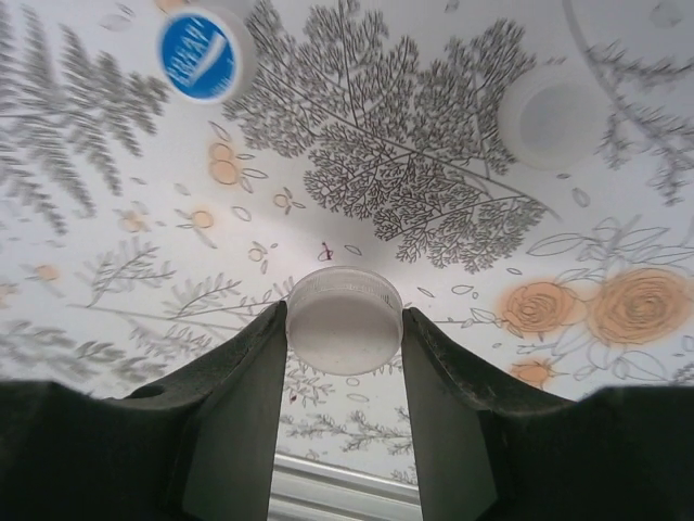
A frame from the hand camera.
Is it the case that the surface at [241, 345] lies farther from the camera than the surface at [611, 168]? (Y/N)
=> N
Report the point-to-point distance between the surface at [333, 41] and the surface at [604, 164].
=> Around 104 mm, point to point.
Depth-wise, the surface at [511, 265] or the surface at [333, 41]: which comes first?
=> It's the surface at [333, 41].
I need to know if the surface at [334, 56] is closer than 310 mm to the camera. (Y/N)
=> Y
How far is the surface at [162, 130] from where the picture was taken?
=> Estimated at 161 mm.
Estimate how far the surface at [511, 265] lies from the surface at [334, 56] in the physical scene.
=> 105 mm or so.
